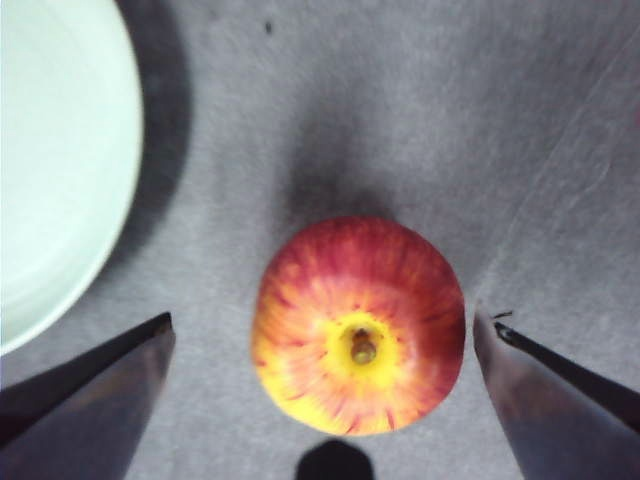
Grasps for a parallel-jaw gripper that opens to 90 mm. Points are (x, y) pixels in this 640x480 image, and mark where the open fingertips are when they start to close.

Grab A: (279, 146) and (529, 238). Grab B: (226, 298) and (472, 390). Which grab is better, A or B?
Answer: B

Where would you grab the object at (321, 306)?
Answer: [[230, 314], [487, 306]]

